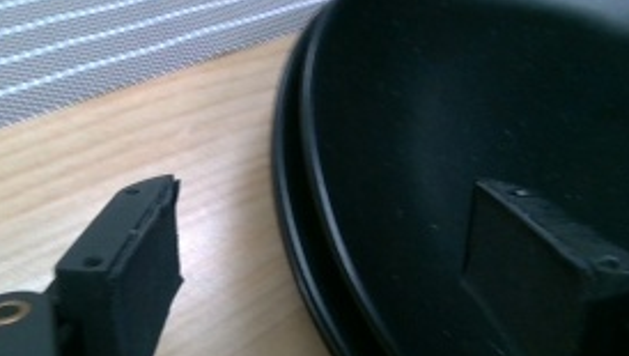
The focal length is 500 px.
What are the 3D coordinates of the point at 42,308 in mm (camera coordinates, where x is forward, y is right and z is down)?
(62, -36, 17)

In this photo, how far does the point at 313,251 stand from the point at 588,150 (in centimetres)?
14.2

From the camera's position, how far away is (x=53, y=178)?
0.148 metres

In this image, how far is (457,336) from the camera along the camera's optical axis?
5.31 inches

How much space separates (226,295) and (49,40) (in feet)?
0.368

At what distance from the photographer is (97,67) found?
0.174 m

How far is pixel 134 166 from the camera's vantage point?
6.28 inches

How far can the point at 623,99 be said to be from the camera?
21.7 cm

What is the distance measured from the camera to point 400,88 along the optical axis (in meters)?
0.186

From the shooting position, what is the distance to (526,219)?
0.274ft

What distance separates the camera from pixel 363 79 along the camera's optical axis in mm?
176

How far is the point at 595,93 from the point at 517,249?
16.3 centimetres

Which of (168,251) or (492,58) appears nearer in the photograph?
(168,251)

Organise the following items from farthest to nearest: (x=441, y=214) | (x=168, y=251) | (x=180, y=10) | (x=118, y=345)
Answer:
(x=180, y=10) > (x=441, y=214) > (x=168, y=251) > (x=118, y=345)

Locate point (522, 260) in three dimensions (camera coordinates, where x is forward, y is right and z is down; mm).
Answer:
(84, 34, 14)

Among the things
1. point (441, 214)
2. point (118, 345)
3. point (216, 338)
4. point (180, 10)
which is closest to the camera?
point (118, 345)

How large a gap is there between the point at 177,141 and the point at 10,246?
6.1cm

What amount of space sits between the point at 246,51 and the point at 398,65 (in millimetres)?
61

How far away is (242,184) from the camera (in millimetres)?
169

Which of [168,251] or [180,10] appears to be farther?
[180,10]

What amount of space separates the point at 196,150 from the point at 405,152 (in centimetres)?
7.3

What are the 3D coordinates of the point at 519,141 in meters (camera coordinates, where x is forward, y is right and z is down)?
(0.203, 0.081, -0.015)

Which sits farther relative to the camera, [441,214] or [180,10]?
[180,10]
